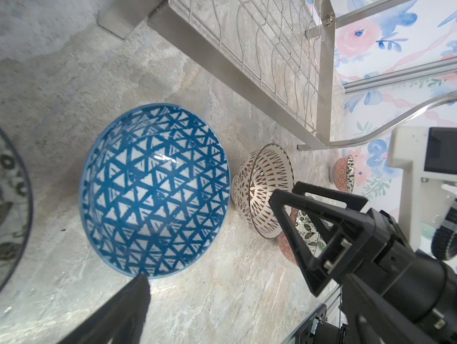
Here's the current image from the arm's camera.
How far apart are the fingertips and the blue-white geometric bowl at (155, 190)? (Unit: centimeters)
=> About 13.2 centimeters
